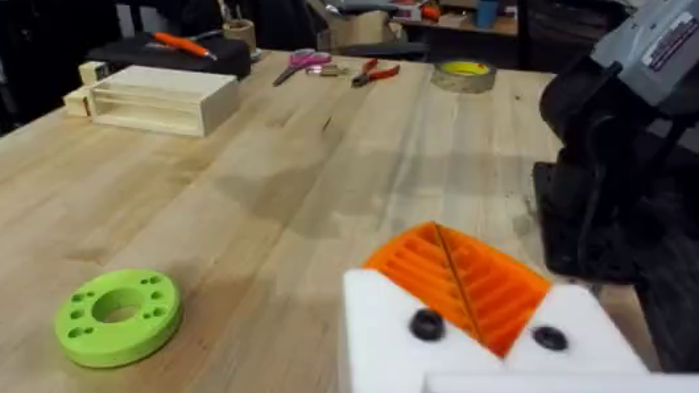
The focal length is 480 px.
Operator: Estimate the real-world distance between point (377, 158) and point (642, 323). (Unit: cm) Roughly is fine.
Robot: Approximately 33 cm.
Operator: Estimate the real-world distance between point (127, 282) and point (404, 157). (Unit: cm) Roughly is fine.
Robot: Approximately 36 cm.
Operator: Estimate the real-world distance between point (565, 8) and point (195, 375). (Unit: cm) Roughly is fine.
Robot: Approximately 139 cm.
Operator: depth from camera for point (404, 157)
(Unit: cm) Roughly is fine.
Robot: Approximately 61 cm.
Operator: Estimate the camera's range to point (484, 178). (Unit: cm) Roughly is fine.
Robot: Approximately 57 cm.
Operator: how far away is point (195, 375) from the camera in this shot
(Unit: cm) Roughly is fine.
Robot: Approximately 33 cm.
Operator: Which is closer to the camera if you compare point (377, 158) and point (642, 323)?
Robot: Point (642, 323).
